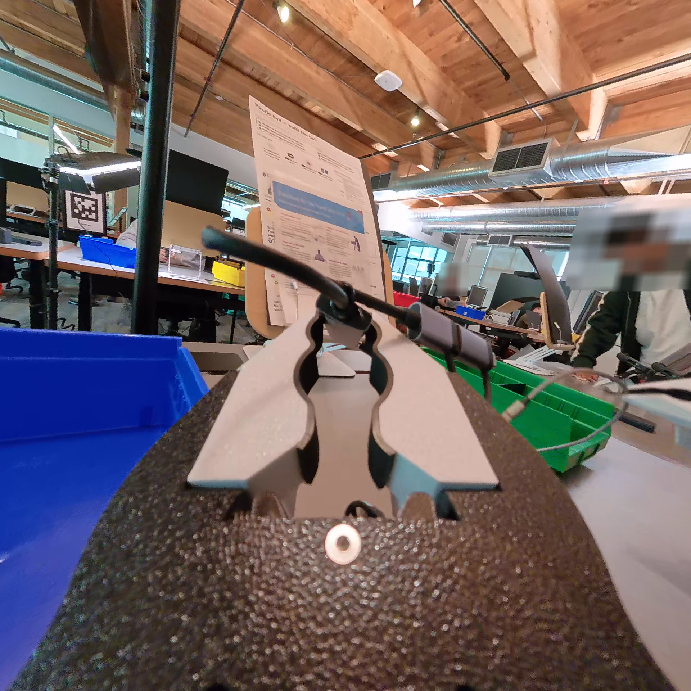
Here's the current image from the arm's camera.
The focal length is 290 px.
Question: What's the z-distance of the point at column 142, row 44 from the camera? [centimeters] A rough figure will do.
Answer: Looking through the camera, the point at column 142, row 44 is about 305 cm away.

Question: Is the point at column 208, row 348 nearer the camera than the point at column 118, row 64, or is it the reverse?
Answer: Of the two, the point at column 208, row 348 and the point at column 118, row 64, the one nearest the camera is the point at column 208, row 348.

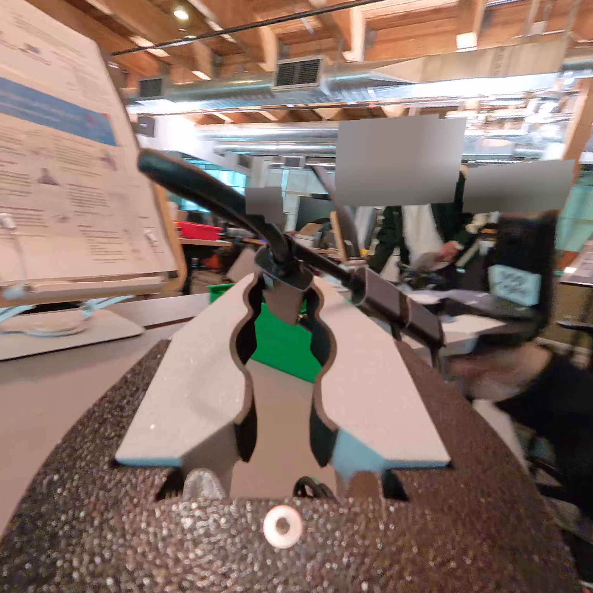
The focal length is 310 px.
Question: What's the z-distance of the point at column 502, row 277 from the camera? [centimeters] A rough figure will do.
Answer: Looking through the camera, the point at column 502, row 277 is about 30 cm away.

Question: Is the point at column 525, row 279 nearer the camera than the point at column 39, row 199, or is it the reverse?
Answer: Of the two, the point at column 525, row 279 and the point at column 39, row 199, the one nearest the camera is the point at column 525, row 279.

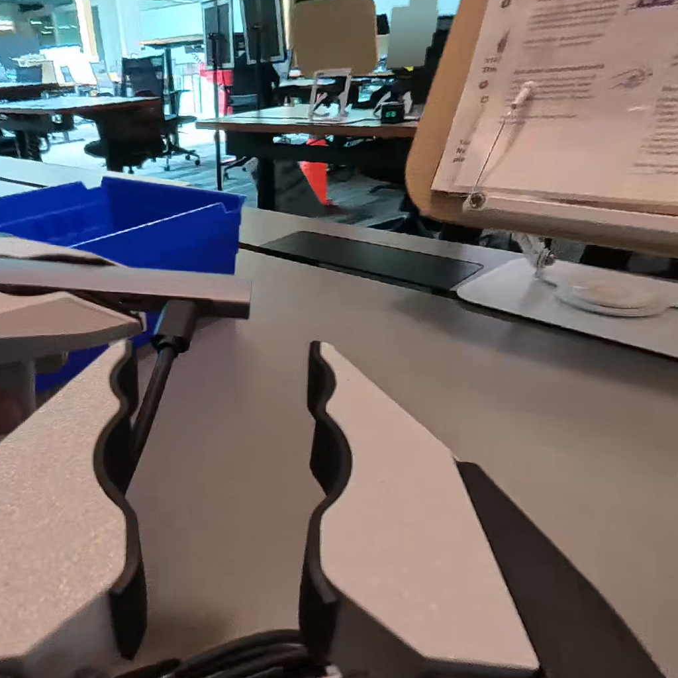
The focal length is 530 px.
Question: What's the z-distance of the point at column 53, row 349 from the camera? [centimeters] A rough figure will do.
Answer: Looking through the camera, the point at column 53, row 349 is about 16 cm away.

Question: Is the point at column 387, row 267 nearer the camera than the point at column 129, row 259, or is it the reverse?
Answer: Of the two, the point at column 387, row 267 and the point at column 129, row 259, the one nearest the camera is the point at column 129, row 259.

